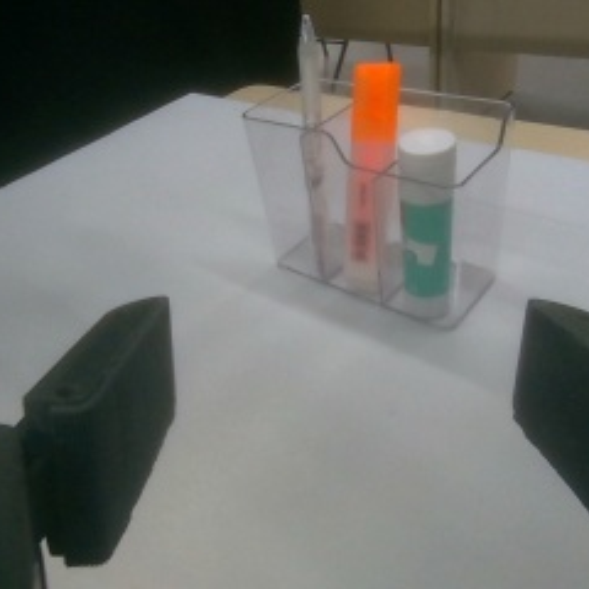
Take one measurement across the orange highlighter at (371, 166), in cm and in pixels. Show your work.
Actual size ~ 12.0 cm
Edges: (365, 292), (377, 64)
Apparent size = sqrt((377 - 365)**2 + (292 - 64)**2) = 228 px
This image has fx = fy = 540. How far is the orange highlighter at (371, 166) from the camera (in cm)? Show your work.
Distance = focal length * actual size / apparent size = 540 * 12.0 / 228 = 28.4 cm
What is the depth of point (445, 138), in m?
0.276
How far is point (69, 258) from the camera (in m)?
0.394
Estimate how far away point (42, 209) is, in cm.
46.3
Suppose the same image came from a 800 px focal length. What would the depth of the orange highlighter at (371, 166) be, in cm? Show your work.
Distance = focal length * actual size / apparent size = 800 * 12.0 / 228 = 42.1 cm
